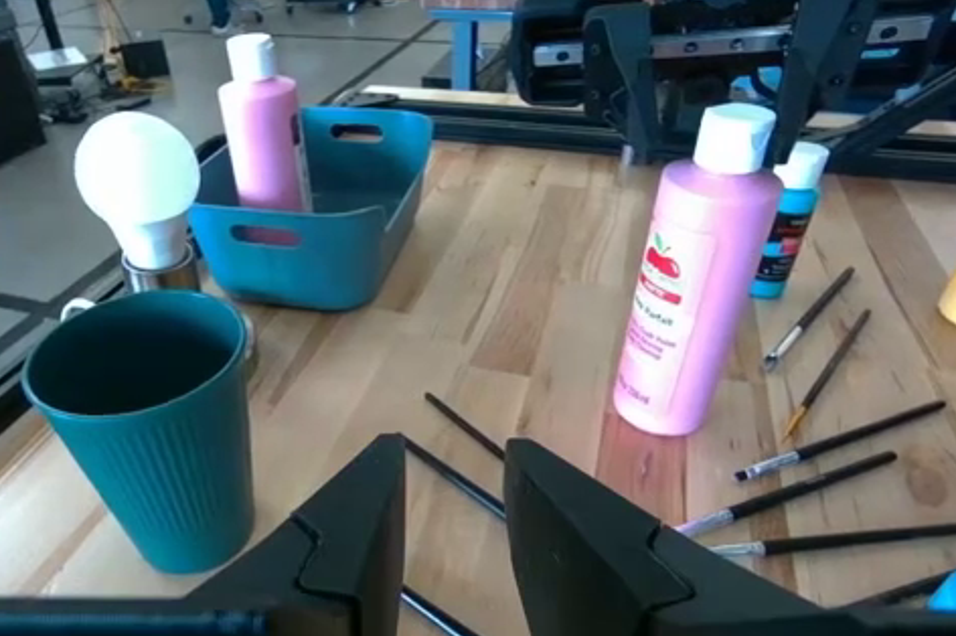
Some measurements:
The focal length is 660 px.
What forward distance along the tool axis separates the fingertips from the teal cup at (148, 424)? 106 mm
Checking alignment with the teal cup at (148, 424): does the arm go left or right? Left
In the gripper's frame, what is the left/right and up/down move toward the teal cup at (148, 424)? Left 96 mm; down 40 mm
